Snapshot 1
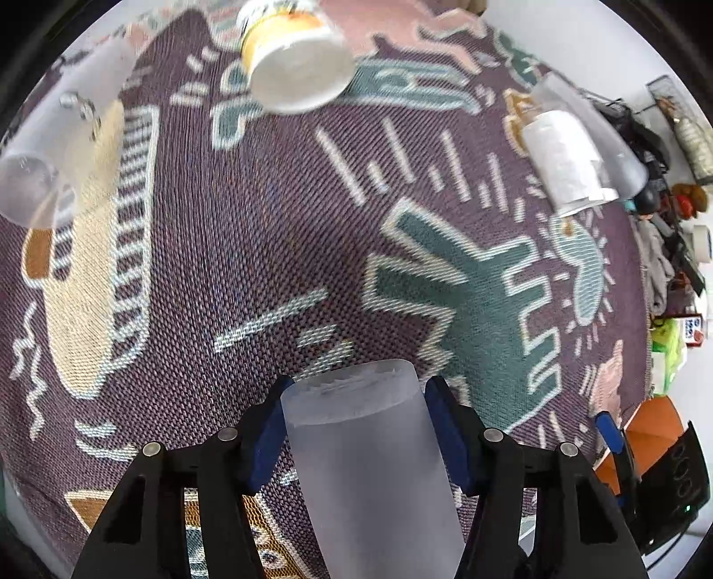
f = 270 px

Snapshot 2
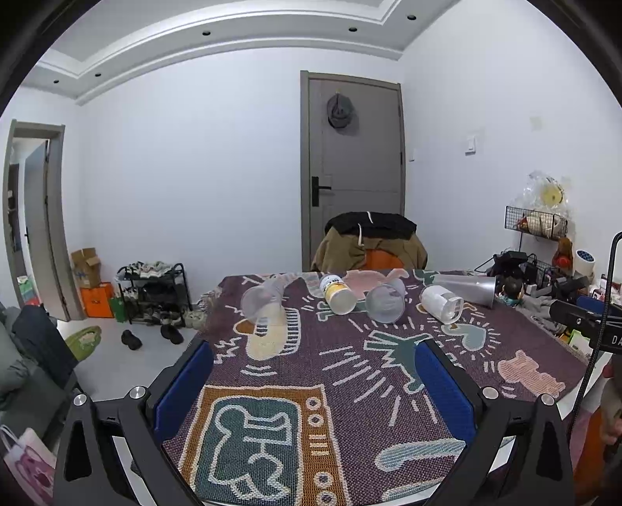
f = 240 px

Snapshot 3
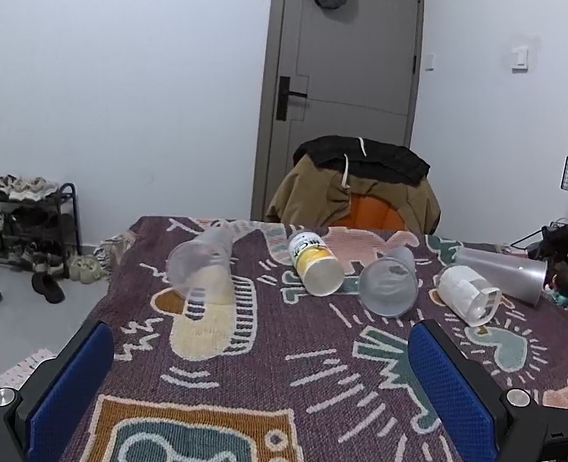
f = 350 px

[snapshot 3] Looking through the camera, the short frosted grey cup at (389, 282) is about 19.6 inches away.
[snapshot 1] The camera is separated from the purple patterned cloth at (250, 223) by 5.2 inches.
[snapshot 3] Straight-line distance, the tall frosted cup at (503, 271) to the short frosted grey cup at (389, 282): 10.0 inches.
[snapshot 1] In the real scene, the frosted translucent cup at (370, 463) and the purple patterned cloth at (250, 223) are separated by 4.9 inches, point to point.
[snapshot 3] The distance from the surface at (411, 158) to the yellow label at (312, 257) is 34.9 inches.
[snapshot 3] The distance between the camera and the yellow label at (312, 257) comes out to 20.0 inches.
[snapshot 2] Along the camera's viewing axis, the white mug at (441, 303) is 18.0 inches out.
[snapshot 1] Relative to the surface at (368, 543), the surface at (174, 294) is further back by 1.9 inches.
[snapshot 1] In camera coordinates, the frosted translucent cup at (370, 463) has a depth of 3.1 inches.
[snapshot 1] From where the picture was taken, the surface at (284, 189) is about 5.4 inches away.
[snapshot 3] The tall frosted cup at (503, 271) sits 21.7 inches from the camera.
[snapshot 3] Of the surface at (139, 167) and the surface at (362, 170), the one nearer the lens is the surface at (362, 170).
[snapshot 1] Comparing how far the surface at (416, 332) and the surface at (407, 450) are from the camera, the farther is the surface at (416, 332).
